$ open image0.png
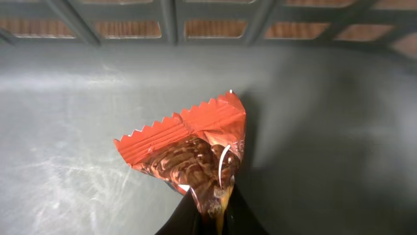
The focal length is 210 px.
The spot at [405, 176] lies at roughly 0.116 m from the camera.
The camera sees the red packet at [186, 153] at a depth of 0.085 m.
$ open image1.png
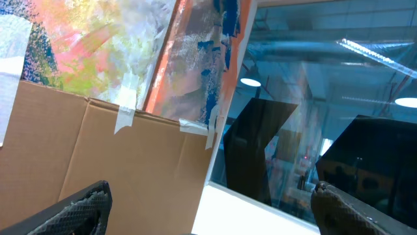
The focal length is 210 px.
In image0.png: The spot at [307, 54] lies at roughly 0.111 m from the camera.
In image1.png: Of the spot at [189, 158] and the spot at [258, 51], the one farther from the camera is the spot at [258, 51].
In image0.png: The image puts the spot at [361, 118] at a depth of 0.117 m.
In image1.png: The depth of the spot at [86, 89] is 0.475 m.
